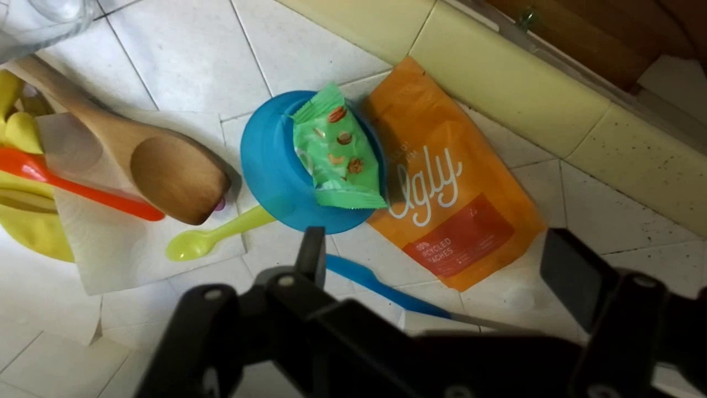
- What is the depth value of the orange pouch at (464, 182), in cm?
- About 32.8 cm.
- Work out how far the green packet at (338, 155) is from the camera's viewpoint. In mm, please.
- I'd say 297 mm.
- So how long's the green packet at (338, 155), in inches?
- My estimate is 3.7 in.
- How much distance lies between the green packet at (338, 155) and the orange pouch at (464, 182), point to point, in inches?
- Best guess: 4.2 in.
